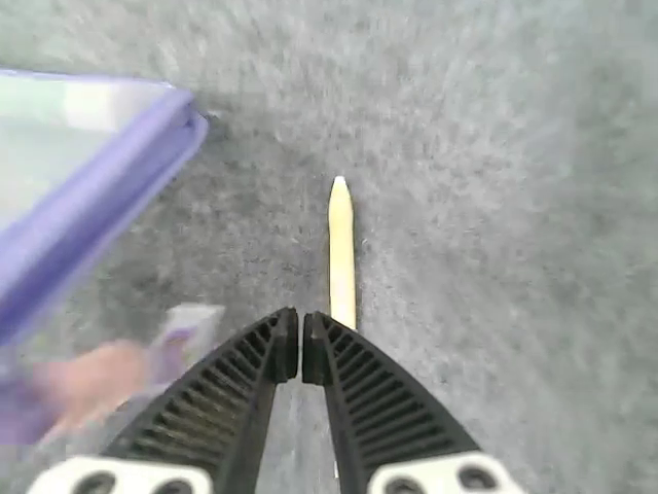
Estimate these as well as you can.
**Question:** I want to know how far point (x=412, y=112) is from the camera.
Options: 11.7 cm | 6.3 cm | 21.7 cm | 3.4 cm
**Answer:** 21.7 cm

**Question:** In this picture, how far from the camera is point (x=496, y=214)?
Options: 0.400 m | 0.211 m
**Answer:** 0.211 m

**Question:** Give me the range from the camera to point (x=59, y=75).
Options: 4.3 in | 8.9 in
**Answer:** 8.9 in

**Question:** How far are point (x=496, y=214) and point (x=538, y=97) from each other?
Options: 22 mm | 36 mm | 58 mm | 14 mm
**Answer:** 58 mm

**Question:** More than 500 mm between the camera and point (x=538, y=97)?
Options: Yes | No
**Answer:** No

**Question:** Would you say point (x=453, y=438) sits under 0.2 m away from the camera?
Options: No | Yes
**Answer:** Yes

